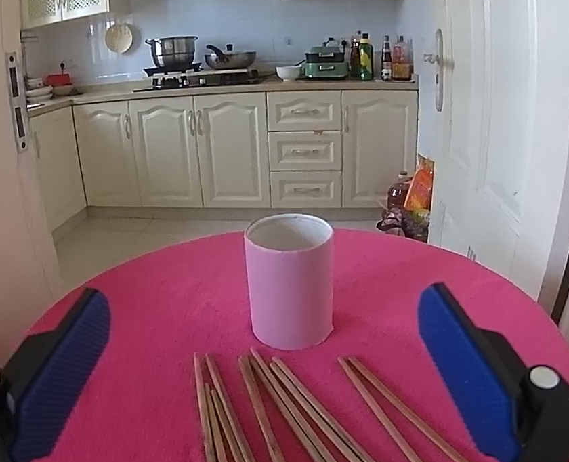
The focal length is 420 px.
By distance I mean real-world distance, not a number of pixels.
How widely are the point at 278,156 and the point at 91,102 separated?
3.718 feet

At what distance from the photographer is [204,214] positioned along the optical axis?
2.406m

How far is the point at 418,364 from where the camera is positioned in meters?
0.340

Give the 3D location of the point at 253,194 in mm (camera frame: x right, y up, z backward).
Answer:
(-176, 202, -2338)

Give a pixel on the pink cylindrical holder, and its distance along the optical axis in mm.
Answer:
(290, 282), 350 mm

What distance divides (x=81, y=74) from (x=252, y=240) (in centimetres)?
280.4

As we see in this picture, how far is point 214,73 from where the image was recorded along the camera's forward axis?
7.316 feet

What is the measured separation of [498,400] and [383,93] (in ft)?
7.089

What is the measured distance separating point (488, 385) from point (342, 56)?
2282 millimetres

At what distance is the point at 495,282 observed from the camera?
444 millimetres

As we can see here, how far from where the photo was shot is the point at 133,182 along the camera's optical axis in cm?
234.8

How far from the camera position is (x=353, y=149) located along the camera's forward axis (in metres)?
2.181

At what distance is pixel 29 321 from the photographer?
1.703 ft

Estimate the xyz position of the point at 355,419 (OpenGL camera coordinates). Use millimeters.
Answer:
(55, -145, -296)

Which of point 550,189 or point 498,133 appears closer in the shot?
point 550,189

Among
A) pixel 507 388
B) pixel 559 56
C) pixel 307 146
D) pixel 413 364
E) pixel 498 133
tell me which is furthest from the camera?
pixel 307 146

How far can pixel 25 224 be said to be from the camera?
0.516 m

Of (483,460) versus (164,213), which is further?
(164,213)
